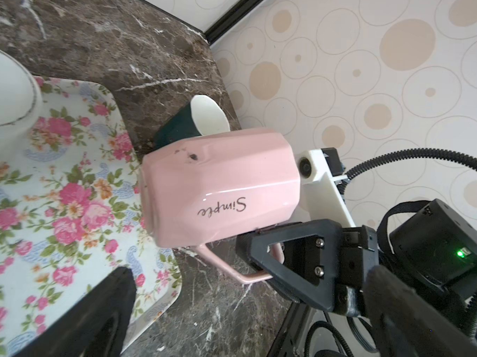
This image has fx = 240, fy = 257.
Q1. Taking the pink ceramic mug located at <221, 182> as the reference point, is the floral tray located at <23, 233> to the right or to the left in the picture? Format: JSON
A1. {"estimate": "left"}

Q2. Does going left move the gripper away from the dark green mug located at <200, 118>? Format: JSON
A2. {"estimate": false}

Q3. To place the floral tray located at <23, 233> at the handle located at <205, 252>, which direction across the image would it travel, left or right? Format: JSON
A3. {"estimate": "right"}

Q4. Would a 0.2 m advance of the gripper leave its fingertips short of the spot where they're even with the floral tray located at <23, 233>? Format: JSON
A4. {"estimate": false}

Q5. Does the gripper undershoot the pink ceramic mug located at <221, 182> with its fingertips when it advances 0.05 m in its pointing direction? Format: JSON
A5. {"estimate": true}

